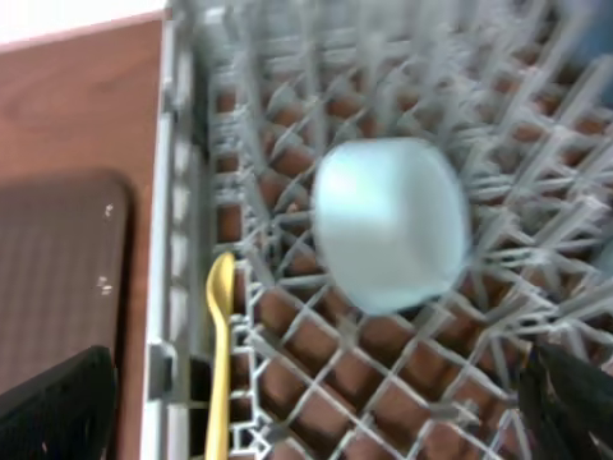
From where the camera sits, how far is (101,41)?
0.473m

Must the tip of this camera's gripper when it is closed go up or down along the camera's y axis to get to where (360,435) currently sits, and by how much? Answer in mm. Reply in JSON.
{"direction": "down", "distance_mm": 106}

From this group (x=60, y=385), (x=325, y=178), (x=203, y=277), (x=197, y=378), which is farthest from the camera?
(x=203, y=277)

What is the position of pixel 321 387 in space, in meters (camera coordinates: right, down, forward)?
(0.011, 0.112, 0.296)

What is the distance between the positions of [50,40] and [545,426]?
1.932ft

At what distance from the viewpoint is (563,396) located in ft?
0.262

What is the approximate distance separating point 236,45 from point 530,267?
33.8cm

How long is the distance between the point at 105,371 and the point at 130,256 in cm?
29.1

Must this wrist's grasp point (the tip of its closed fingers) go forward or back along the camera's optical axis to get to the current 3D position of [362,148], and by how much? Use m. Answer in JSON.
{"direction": "forward", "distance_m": 0.154}

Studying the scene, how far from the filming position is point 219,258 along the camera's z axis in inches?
12.30

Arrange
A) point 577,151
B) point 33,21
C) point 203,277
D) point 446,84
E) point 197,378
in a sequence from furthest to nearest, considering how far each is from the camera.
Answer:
point 33,21, point 446,84, point 577,151, point 203,277, point 197,378

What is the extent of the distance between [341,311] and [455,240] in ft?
0.344

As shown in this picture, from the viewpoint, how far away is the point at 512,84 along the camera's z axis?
37.7 cm

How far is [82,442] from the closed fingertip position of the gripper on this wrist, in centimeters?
4.8

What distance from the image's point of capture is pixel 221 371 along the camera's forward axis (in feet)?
0.937

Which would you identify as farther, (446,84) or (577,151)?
(446,84)

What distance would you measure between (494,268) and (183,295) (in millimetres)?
227

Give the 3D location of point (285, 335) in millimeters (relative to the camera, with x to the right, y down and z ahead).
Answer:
(-15, 77, 305)

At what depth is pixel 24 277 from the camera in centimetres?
35.8

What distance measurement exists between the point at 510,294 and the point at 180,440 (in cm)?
24.3

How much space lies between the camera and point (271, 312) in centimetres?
32.5

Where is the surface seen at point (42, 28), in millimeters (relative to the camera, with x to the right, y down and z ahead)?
(-303, -231, 474)

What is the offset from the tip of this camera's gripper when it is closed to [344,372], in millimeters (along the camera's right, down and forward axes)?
(27, 70, 207)

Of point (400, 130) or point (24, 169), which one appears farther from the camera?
point (24, 169)

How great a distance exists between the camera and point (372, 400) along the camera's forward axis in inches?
11.28

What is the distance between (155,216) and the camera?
0.259 meters
